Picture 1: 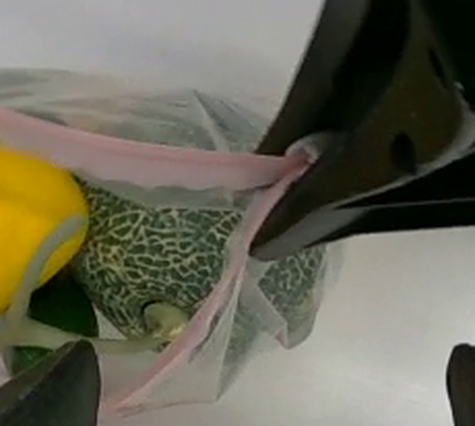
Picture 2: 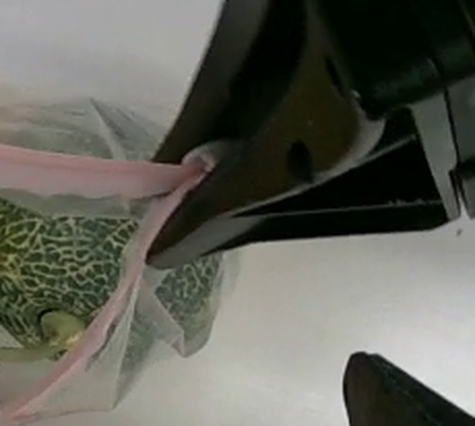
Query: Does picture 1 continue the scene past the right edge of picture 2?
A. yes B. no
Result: B. no
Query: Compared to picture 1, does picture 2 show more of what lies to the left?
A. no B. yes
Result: A. no
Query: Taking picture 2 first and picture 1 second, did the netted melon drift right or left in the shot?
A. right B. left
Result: A. right
